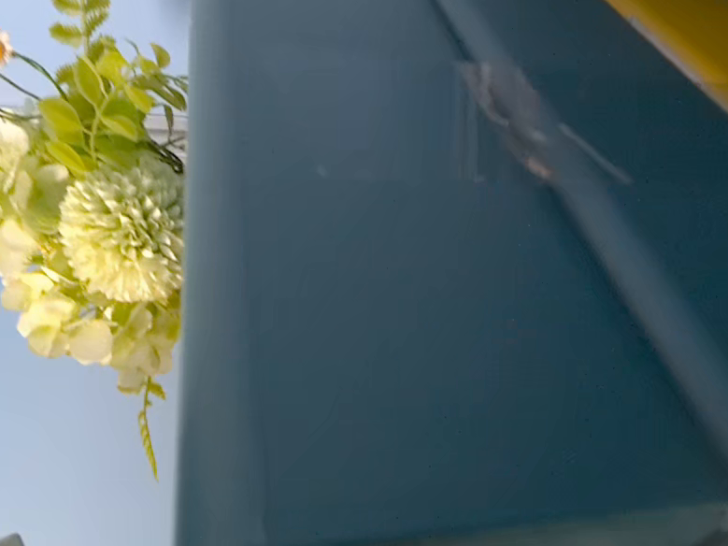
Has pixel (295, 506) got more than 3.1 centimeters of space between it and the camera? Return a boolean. true
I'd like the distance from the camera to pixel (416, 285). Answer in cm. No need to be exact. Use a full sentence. In camera coordinates, pixel (416, 285) has a depth of 10 centimeters.
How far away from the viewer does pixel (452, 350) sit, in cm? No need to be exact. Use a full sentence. The estimated depth of pixel (452, 350) from the camera is 9 centimeters.
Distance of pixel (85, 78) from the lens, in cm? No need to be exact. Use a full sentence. Pixel (85, 78) has a depth from the camera of 33 centimeters.
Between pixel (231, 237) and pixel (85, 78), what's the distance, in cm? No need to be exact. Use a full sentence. The real-world distance between pixel (231, 237) and pixel (85, 78) is approximately 28 centimeters.
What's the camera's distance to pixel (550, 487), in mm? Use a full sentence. In this image, the depth of pixel (550, 487) is roughly 79 millimeters.
